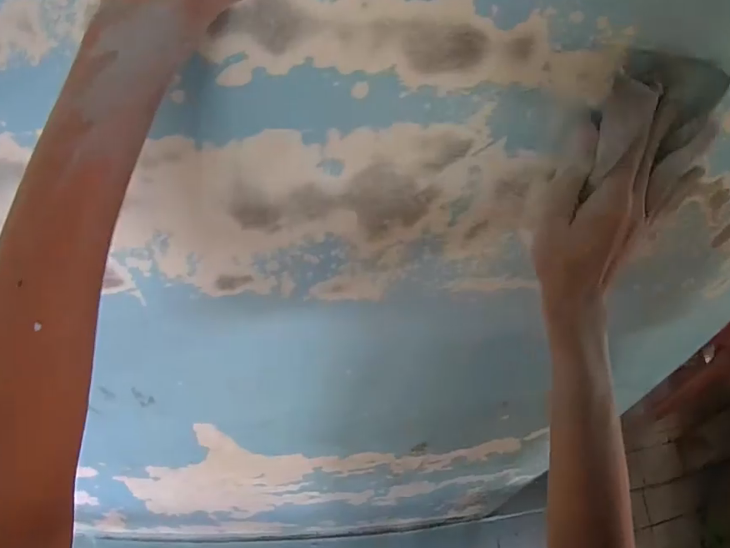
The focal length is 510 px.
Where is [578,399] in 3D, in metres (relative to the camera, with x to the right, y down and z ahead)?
(0.145, 0.084, 0.320)

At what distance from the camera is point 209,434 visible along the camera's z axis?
24.18 inches

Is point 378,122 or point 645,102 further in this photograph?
point 378,122

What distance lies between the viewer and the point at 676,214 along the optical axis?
0.38 metres

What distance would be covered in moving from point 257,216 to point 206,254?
0.05 m

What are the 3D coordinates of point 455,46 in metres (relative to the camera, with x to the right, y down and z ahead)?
(0.046, -0.120, 0.249)

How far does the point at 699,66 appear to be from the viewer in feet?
0.84

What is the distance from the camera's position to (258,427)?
61.0 cm

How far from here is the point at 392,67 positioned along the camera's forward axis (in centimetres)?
25.6

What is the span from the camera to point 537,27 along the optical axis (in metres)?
0.24

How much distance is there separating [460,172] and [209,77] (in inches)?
6.52

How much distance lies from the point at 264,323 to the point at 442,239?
17.4cm

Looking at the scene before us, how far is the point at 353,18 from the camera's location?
0.758 feet

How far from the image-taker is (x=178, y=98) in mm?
252

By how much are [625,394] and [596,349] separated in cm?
48.9

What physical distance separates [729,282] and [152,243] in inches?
23.33

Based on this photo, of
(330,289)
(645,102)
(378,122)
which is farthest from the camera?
(330,289)

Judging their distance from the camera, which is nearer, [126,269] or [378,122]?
[378,122]

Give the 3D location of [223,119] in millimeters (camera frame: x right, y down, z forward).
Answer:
(-79, -86, 270)

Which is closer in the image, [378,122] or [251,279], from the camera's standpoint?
[378,122]

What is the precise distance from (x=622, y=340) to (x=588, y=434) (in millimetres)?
312

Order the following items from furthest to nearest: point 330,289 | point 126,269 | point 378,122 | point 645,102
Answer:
point 330,289, point 126,269, point 378,122, point 645,102

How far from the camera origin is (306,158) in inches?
11.89
